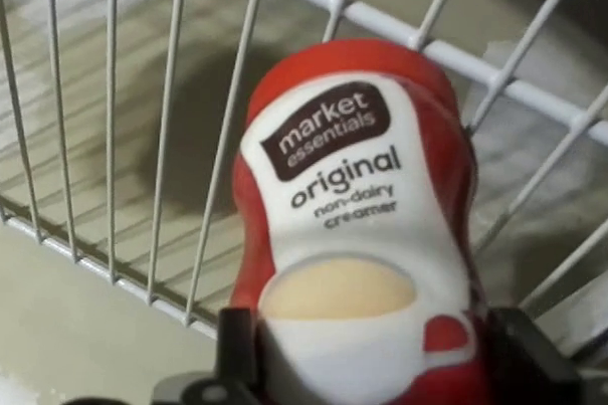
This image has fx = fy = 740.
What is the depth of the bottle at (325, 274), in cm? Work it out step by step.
Actual size ≈ 5.4 cm
Opposite edges: (235, 284), (469, 259)
Size in the image = √((469 - 235)² + (284 - 259)²) = 235 px
Distance = focal length × actual size / size in the image = 740 × 5.4 / 235 = 17.0 cm
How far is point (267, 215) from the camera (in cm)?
17.7
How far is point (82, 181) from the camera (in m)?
0.360
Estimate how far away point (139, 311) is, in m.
0.442
